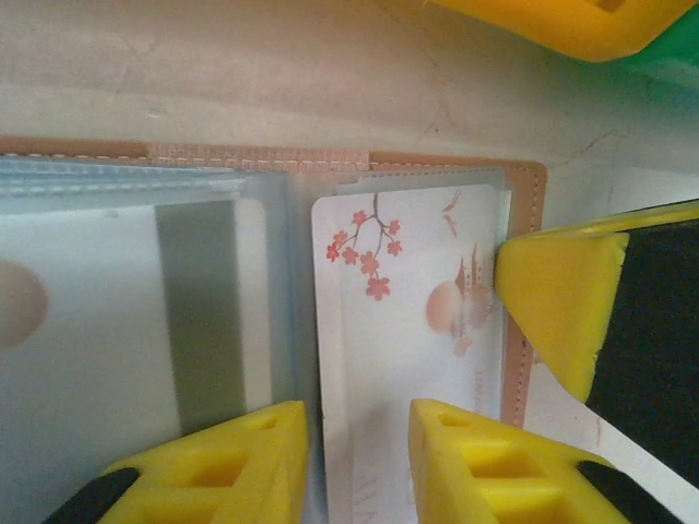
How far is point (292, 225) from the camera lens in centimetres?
8.1

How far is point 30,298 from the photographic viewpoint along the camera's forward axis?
6.3 cm

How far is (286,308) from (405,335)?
3.1cm

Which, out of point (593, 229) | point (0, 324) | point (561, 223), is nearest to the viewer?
point (0, 324)

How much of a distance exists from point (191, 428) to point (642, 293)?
85 mm

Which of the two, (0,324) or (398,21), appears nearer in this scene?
(0,324)

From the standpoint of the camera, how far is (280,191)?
0.082 metres

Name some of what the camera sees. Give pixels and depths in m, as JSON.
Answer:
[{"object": "soft card holder", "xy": [526, 202], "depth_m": 0.117}]

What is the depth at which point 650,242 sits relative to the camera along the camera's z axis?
74 millimetres

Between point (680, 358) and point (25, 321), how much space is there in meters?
0.106

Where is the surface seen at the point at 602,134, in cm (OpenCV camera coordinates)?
(7.7, -3.9, 13.0)

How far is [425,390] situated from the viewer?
0.345 ft

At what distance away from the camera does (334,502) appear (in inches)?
3.87

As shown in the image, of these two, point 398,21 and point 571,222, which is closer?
point 398,21

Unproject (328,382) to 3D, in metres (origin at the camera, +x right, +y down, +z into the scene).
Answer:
(-0.005, 0.026, 0.090)

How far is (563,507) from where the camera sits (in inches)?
2.25

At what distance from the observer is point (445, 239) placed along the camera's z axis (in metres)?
0.101

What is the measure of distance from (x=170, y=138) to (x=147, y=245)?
0.068ft
